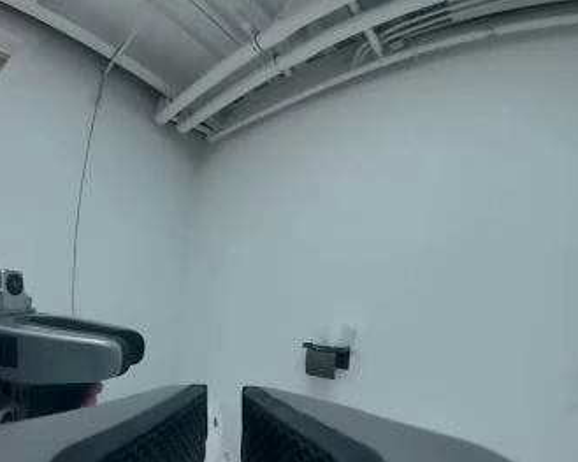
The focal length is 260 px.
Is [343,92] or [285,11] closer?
[285,11]

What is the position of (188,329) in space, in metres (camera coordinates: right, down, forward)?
(-0.635, 0.643, 1.561)

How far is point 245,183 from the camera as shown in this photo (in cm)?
176.2

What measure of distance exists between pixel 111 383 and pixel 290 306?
110.3 centimetres

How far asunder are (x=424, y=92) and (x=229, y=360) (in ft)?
5.821

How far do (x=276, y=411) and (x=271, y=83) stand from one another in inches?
88.42

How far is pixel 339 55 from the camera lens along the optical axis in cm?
169.0

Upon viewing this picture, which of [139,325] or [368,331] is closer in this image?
[368,331]

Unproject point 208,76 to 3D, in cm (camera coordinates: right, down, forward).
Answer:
(-45.6, -96.7, 147.8)

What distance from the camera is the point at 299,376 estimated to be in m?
1.121

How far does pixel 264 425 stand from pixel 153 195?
1.844 meters

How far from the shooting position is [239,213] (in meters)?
1.688

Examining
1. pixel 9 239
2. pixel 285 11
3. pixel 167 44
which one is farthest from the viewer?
pixel 167 44

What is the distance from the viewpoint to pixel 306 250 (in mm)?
1349

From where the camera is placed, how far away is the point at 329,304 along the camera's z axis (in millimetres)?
1187

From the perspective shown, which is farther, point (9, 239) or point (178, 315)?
point (178, 315)

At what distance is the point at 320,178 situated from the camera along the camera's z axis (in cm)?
146.5

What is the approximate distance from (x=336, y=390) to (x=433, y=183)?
0.974 metres

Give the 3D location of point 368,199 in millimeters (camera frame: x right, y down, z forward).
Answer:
(376, -151, 1284)

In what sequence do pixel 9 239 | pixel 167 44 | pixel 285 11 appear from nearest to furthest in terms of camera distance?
1. pixel 9 239
2. pixel 285 11
3. pixel 167 44

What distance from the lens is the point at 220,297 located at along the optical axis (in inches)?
59.99

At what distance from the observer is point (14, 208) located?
2.881 feet

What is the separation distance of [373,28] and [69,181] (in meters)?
1.875
